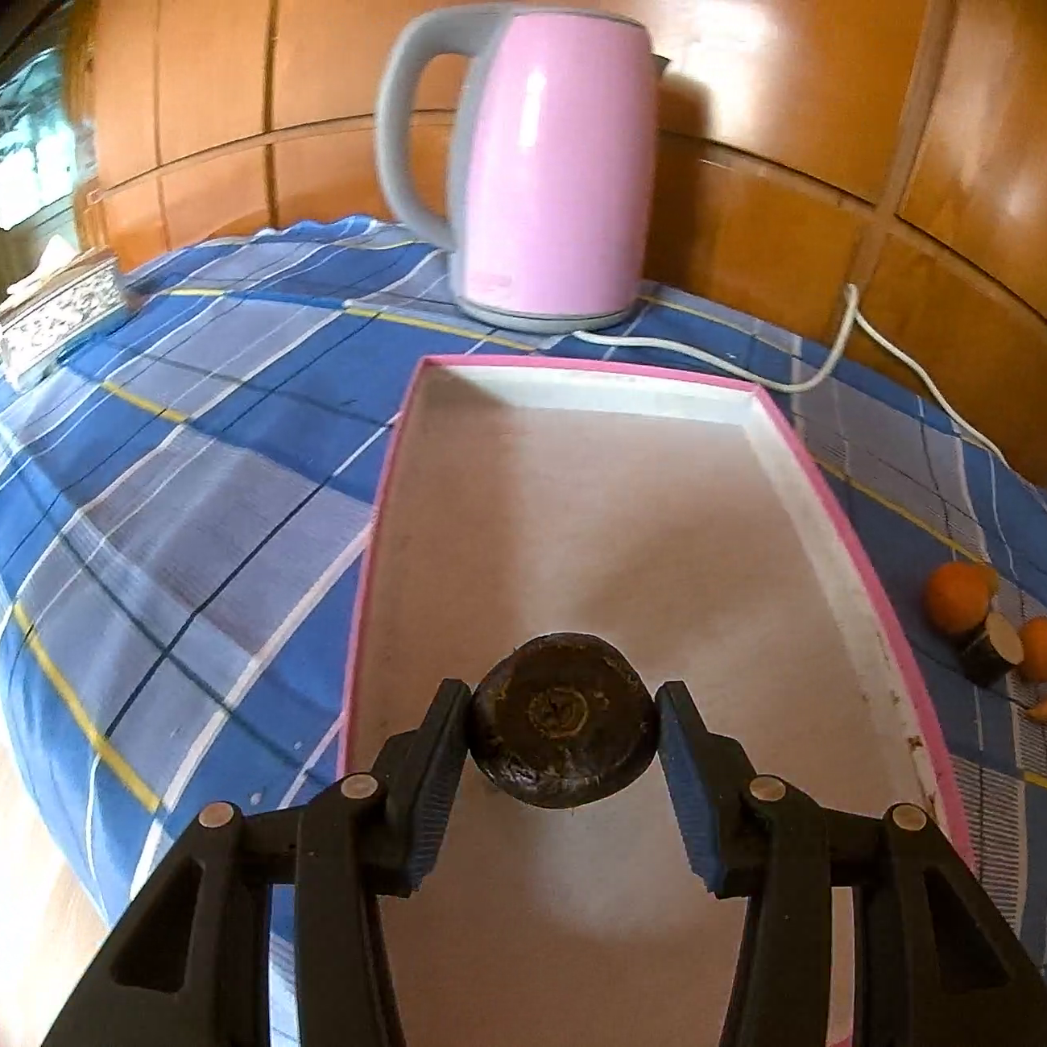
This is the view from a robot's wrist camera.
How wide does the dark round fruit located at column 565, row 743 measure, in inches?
about 1.6 inches
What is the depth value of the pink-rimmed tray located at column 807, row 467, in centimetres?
about 21.6 centimetres
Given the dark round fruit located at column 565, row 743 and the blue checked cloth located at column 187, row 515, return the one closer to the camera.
the dark round fruit
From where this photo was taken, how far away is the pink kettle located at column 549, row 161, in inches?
about 8.8 inches
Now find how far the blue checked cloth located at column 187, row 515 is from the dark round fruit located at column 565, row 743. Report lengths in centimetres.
about 20.4 centimetres
